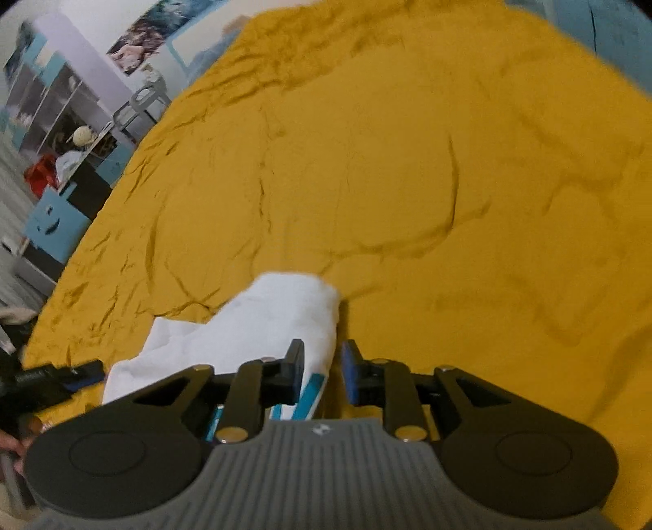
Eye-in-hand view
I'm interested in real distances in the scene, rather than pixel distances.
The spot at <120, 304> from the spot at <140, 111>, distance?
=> Somewhere around 64.4 in.
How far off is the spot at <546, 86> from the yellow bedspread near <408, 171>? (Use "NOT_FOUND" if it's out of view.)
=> I get 10.4 in.
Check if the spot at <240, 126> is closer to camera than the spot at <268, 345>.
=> No
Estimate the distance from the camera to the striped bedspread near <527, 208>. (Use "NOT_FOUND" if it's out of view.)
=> NOT_FOUND
